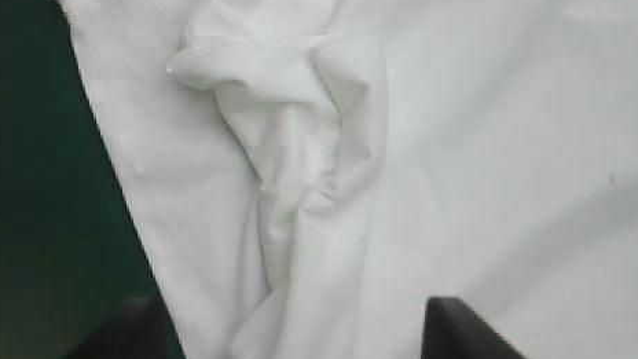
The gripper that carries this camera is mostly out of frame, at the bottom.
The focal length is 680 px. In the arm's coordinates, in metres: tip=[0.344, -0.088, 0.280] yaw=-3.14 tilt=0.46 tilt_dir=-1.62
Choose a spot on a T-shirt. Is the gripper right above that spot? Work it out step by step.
T-shirt: pixel (299, 201)
Spot straight below the gripper: (286, 281)
Gap right in the image ~ 0.007 m
Gap up in the image ~ 0.034 m
Image right, in the arm's axes = (cos(yaw), sin(yaw)) = (cos(-3.14), sin(-3.14)) = (-1.000, -0.002)
Image up, in the arm's axes = (-sin(yaw), cos(yaw)) = (0.002, -1.000)
Move = gap right * image right + gap up * image up = 0.007 * (-1.000, -0.002) + 0.034 * (0.002, -1.000) = (-0.007, -0.034) m
Goal = tip + move = (0.344, -0.088) + (-0.007, -0.034) = (0.337, -0.122) m
Length of the move = sqrt((-0.007)**2 + (-0.034)**2) = 0.035 m
Lined up (within 0.02 m)? 0.035 >= 0.02, so no
